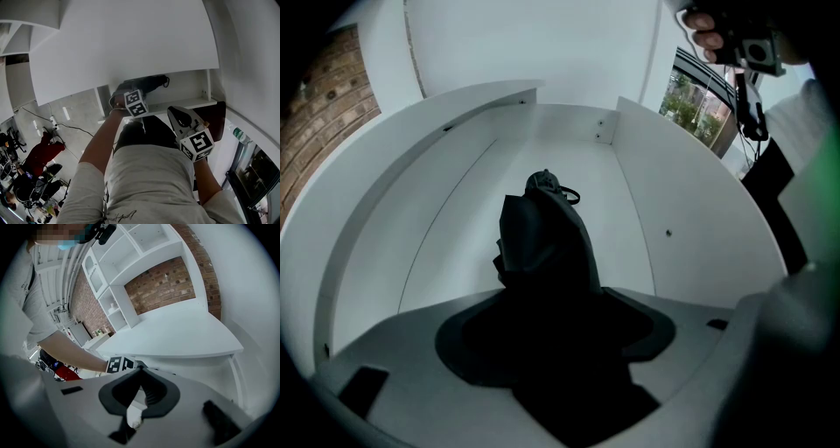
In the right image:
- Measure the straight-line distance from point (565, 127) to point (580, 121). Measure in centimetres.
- 3.7 cm
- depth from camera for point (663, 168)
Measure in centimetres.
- 11.1 cm
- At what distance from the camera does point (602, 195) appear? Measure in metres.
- 0.179 m
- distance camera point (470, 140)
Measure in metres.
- 0.201 m
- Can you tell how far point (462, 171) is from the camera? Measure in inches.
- 7.8 in
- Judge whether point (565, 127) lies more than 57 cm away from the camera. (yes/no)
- no
